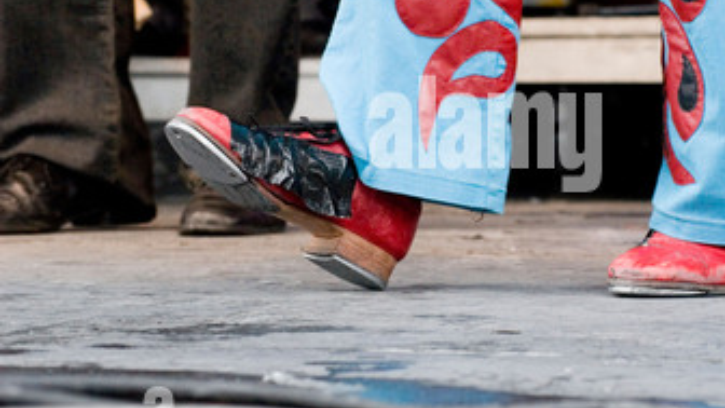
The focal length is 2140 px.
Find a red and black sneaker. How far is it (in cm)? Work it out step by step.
Position in the image: (303, 191)
Edge pixels: (178, 115), (406, 253)
Span in the image = √((406 − 178)² + (253 − 115)²) = 267 px
Actual span ≈ 25.7 cm
Distance from the camera = focal length × actual span / span in the image = 2140 × 25.7 / 267 = 206.0 cm
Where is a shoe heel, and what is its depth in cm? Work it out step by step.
Position in the image: (352, 260)
Edge pixels: (311, 242), (389, 275)
Span in the image = √((389 − 311)² + (275 − 242)²) = 85 px
Actual span ≈ 8.2 cm
Distance from the camera = focal length × actual span / span in the image = 2140 × 8.2 / 85 = 206.4 cm
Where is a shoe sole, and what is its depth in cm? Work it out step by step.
Position in the image: (257, 197)
Edge pixels: (167, 130), (387, 283)
Span in the image = √((387 − 167)² + (283 − 130)²) = 268 px
Actual span ≈ 26.0 cm
Distance from the camera = focal length × actual span / span in the image = 2140 × 26.0 / 268 = 207.6 cm
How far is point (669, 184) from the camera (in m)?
2.13
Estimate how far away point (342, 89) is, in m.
2.10
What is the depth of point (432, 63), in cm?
207.6
